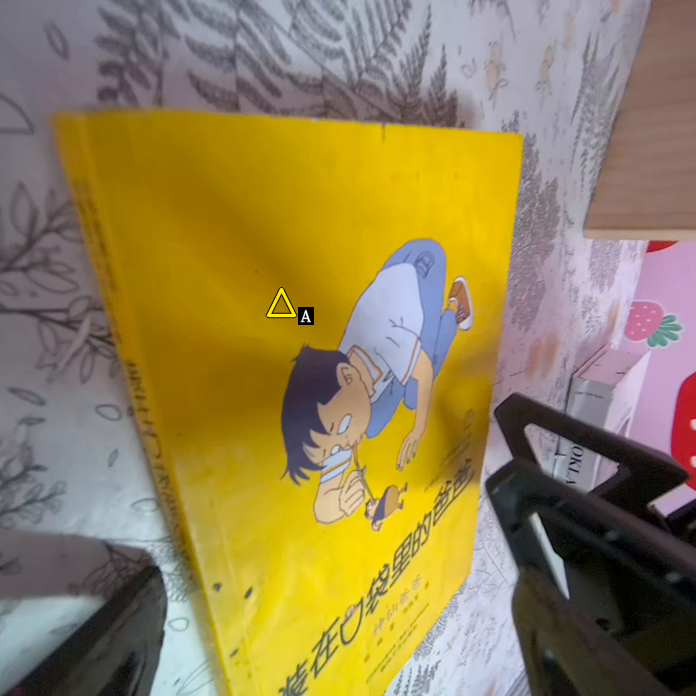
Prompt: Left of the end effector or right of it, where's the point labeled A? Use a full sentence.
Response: Relative to the gripper, the point labeled A is on the left.

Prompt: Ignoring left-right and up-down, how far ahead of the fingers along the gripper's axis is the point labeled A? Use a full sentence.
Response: In the pointing direction, the distance still to close between the jaws and the point labeled A is 2.6 centimetres.

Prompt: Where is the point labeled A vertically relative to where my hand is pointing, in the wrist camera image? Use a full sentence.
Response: In the gripper's frame, the point labeled A's up/down displacement from the approach line is 5.9 centimetres up.

